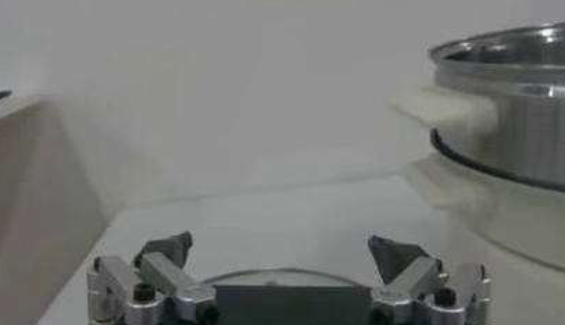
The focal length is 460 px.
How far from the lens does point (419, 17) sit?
0.660 m

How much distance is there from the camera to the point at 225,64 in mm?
675

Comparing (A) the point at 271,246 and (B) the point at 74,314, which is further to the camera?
(A) the point at 271,246

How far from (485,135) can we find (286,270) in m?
0.280

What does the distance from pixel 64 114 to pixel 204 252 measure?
32.5 centimetres

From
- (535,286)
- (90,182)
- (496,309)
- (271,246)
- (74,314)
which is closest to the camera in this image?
(535,286)

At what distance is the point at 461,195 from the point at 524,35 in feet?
0.764

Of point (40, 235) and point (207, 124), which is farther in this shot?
point (40, 235)

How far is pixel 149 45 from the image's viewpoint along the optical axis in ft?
2.176

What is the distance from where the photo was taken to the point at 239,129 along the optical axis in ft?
2.321

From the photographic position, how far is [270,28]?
0.660m

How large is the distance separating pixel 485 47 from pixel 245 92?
346 mm

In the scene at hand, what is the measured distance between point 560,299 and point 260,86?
0.476 meters

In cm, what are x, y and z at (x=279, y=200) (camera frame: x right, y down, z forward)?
(-0.5, 5.6, 68.6)

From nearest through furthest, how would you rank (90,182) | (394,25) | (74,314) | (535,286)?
(535,286) < (74,314) < (394,25) < (90,182)

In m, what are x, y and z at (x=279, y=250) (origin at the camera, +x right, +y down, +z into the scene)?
(-0.004, 0.105, 0.560)

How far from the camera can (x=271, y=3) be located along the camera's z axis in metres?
0.649

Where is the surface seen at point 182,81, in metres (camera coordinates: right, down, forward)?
(-0.152, -0.123, 0.682)

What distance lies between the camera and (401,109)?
0.348 m

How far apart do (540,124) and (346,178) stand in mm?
450

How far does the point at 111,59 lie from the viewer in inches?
26.33

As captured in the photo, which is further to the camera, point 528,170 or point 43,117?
point 43,117

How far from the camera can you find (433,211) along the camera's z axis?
23.18 inches
